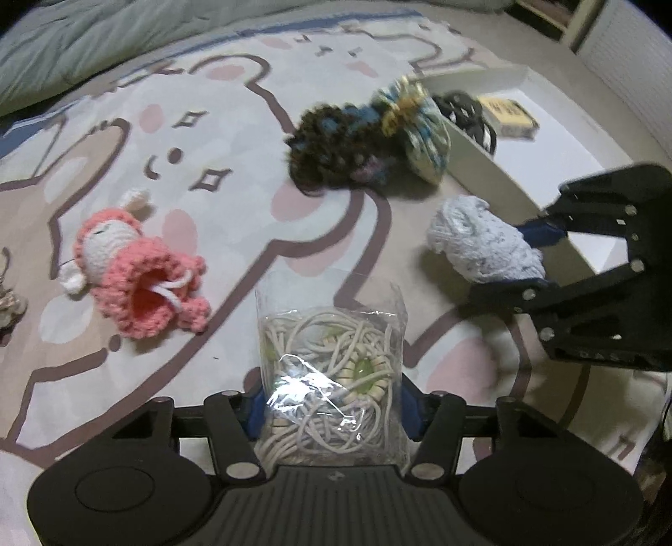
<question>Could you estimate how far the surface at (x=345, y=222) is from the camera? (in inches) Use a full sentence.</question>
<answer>The estimated depth of the surface at (x=345, y=222) from the camera is 8.8 inches.</answer>
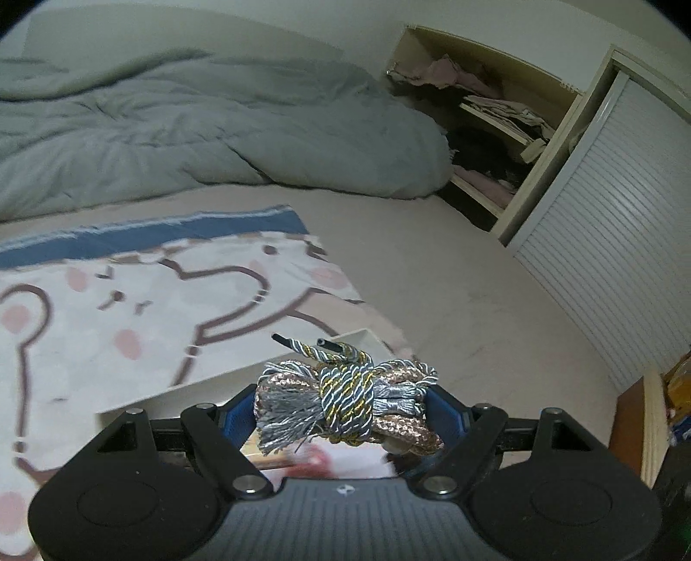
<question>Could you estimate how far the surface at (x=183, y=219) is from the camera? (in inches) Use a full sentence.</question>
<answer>The estimated depth of the surface at (x=183, y=219) from the camera is 19.3 inches.</answer>
